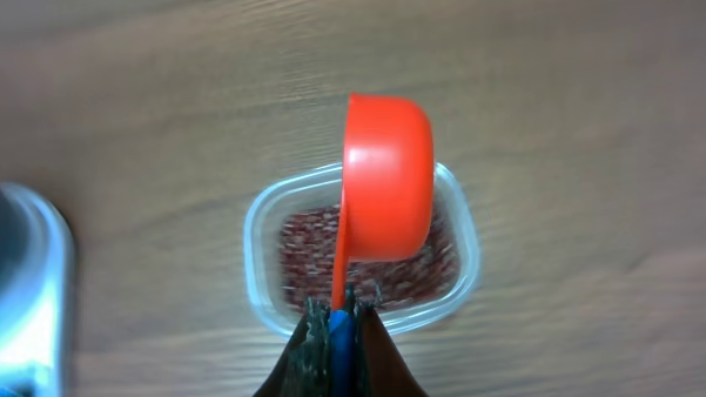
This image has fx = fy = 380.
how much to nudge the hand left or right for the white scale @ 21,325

Should be 27.2 centimeters left.

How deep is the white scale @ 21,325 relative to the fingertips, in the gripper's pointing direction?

The white scale @ 21,325 is 16.0 centimeters ahead.

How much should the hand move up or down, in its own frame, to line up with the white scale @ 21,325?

Move the gripper 16.3 centimeters down.

